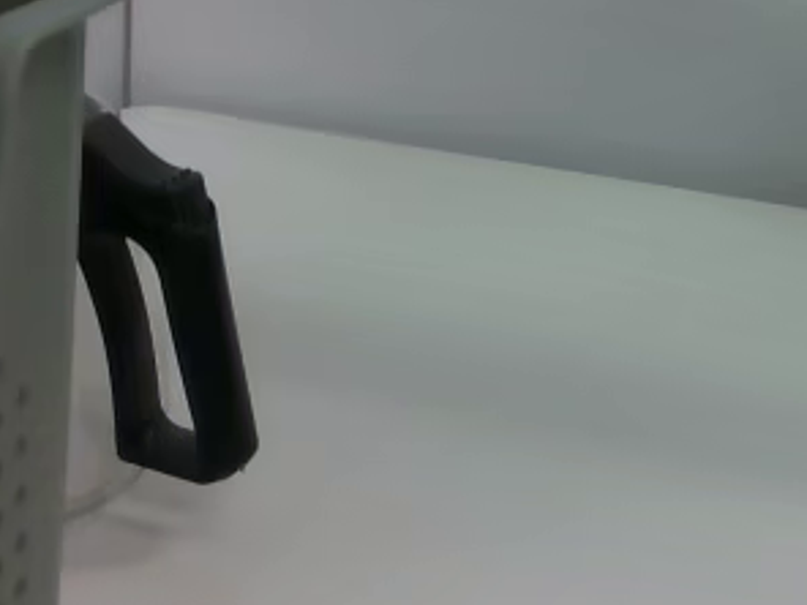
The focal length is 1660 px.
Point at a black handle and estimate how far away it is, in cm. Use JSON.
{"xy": [140, 200], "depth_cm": 45.5}
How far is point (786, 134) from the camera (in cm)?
85.5
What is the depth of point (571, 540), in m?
0.516
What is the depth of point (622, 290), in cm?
71.3
